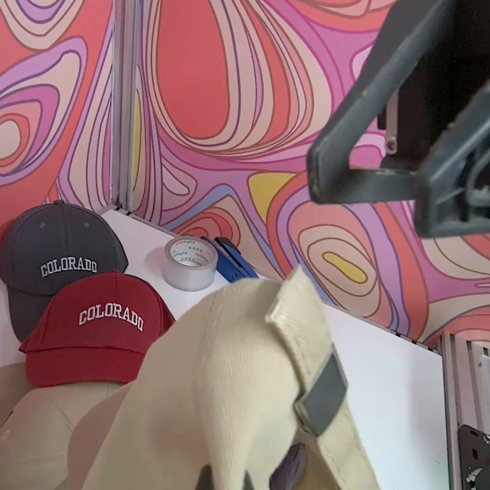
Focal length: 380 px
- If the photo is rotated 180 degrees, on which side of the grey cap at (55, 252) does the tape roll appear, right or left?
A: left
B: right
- A: left
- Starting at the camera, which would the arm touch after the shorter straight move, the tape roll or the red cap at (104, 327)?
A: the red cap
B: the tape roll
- A: the red cap
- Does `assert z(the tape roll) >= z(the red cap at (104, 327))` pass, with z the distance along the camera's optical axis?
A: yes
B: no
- A: yes
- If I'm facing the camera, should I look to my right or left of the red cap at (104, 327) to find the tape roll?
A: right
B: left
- B: left
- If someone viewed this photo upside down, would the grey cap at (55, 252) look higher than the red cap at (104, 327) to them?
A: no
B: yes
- A: no
